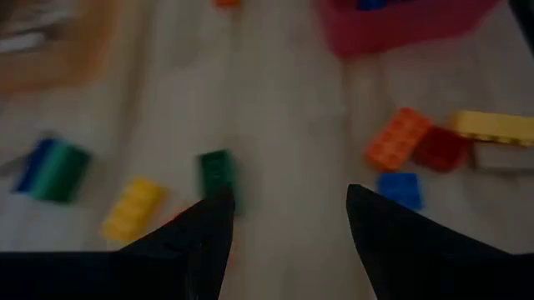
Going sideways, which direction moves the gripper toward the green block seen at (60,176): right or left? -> left
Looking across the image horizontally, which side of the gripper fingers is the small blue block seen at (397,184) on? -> right
